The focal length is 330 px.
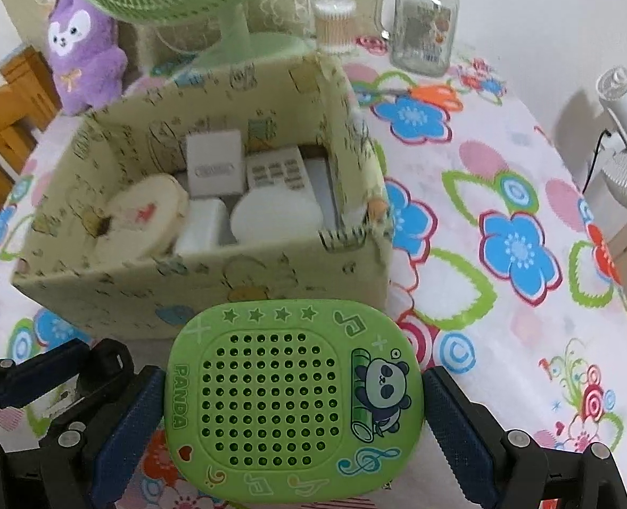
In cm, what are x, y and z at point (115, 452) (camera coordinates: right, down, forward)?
(-5.1, 5.1, 6.2)

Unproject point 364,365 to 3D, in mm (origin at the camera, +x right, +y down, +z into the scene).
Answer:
(18, 38, 107)

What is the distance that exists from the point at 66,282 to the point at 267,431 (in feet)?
0.363

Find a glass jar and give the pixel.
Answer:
(422, 31)

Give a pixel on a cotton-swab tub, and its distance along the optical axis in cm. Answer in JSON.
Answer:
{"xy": [335, 25], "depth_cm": 35.3}

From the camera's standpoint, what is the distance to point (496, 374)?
178mm

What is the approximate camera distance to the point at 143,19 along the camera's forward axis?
237mm

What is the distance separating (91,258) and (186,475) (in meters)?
0.163

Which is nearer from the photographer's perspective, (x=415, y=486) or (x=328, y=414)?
(x=328, y=414)

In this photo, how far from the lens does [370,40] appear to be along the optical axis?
41.8 centimetres

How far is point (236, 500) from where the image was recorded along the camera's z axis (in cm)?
8.2

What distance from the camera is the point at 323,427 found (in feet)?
0.313

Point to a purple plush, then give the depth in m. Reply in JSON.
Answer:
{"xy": [84, 55], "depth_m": 0.305}

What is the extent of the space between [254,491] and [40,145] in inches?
21.69

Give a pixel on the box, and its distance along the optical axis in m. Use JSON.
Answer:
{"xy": [201, 283], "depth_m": 0.127}

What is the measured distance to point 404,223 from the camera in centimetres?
23.9

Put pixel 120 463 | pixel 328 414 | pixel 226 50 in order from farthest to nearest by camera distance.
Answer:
pixel 226 50 → pixel 328 414 → pixel 120 463

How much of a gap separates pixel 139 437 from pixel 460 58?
546mm

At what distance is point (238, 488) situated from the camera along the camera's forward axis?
8.3cm

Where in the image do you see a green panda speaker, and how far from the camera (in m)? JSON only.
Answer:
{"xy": [287, 406], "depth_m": 0.100}

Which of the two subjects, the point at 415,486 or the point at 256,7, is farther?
the point at 256,7

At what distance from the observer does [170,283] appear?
0.124 metres
